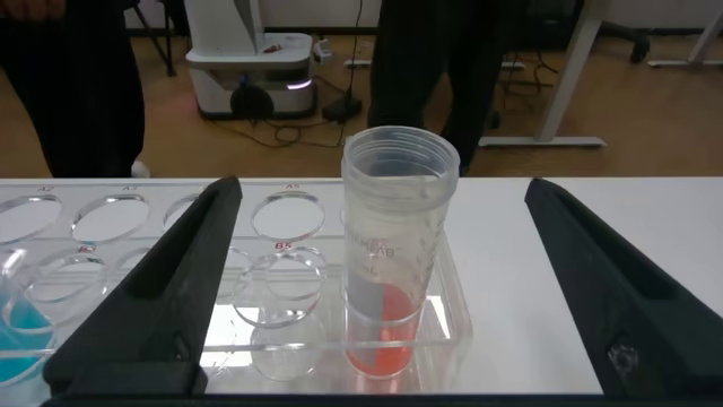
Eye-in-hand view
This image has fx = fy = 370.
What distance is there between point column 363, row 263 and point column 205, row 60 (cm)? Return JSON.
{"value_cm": 179.5}
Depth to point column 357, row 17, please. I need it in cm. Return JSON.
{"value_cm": 289.7}
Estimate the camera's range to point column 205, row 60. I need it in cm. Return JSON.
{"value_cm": 163.1}
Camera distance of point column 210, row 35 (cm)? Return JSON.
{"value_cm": 162.6}
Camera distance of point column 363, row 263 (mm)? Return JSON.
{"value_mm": 102}
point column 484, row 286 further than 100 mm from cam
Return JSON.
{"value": true}
